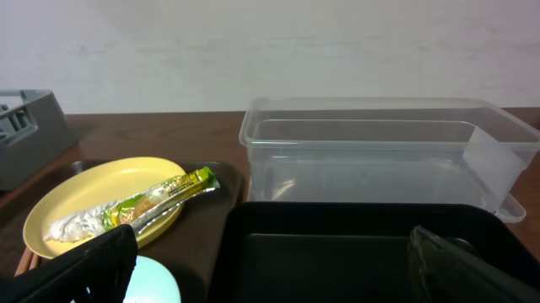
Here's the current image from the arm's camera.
**Question:** If the goal is alignment with the yellow plate at (121, 178), is the correct sideways move for the gripper right or left?
**Answer:** left

**Question:** Measured directly from the gripper's fingertips, is the light blue bowl at (153, 287) at most 40 centimetres away?
**Answer:** yes

**Question:** What is the depth of the yellow plate at (121, 178) relative to the light blue bowl at (153, 287), as seen from the camera: closer or farther?
**Answer:** farther

**Question:** Which is it in the photo: is the yellow plate at (121, 178) up or down from the light blue bowl at (153, 287)?
**Answer:** up

